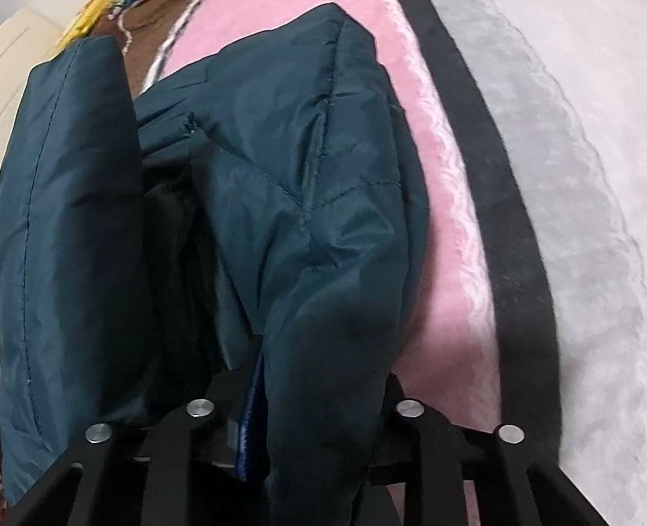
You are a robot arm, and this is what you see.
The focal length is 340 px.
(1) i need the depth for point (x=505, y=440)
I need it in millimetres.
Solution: 65 millimeters
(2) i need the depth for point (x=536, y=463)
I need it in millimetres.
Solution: 56 millimeters
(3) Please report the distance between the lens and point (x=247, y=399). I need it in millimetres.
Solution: 82 millimeters
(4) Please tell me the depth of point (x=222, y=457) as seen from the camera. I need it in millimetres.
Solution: 66 millimeters
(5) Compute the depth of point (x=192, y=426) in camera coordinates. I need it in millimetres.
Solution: 69 millimeters
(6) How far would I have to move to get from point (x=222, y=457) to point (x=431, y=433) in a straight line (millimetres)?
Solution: 48 millimeters
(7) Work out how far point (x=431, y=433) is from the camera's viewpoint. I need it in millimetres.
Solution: 70 millimeters
